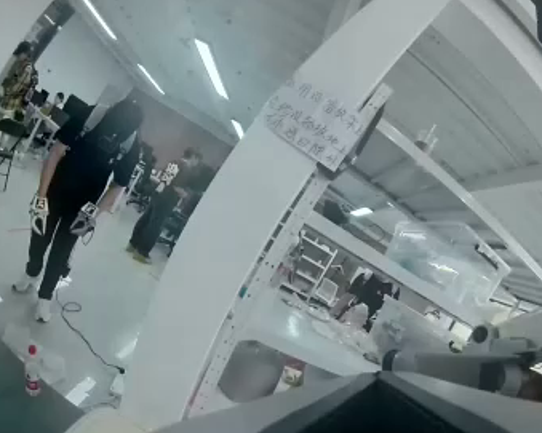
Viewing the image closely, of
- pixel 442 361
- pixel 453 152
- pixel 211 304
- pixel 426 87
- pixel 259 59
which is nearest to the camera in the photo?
pixel 442 361

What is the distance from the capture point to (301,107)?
74.1cm

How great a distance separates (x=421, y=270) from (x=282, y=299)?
0.709 m

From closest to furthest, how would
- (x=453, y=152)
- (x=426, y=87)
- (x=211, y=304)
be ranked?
1. (x=211, y=304)
2. (x=426, y=87)
3. (x=453, y=152)

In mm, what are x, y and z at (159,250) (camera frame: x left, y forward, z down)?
(1881, 4190, 506)

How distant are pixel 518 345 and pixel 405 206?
1425 millimetres

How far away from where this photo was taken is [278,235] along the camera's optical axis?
808 millimetres

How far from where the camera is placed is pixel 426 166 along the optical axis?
0.791 metres

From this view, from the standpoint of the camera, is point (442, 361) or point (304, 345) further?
point (304, 345)

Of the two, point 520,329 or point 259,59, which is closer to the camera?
point 520,329

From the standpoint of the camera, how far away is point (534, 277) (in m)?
0.753

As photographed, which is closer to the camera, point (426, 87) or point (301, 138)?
point (301, 138)

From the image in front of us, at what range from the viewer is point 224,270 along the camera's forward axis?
0.723m

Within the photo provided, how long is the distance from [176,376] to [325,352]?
51.8 centimetres

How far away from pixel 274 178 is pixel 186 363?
2.068ft

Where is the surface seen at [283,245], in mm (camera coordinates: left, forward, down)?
(-40, 805, 93)

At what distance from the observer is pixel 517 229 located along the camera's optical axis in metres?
1.956

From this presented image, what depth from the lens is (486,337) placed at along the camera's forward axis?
132mm

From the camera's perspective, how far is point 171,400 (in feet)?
2.325

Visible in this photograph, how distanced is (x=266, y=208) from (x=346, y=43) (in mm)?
630

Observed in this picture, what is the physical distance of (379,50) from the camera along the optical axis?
2.454 feet

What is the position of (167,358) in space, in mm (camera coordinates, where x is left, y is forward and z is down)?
(356, 716, 422)

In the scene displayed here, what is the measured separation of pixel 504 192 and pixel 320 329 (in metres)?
2.068
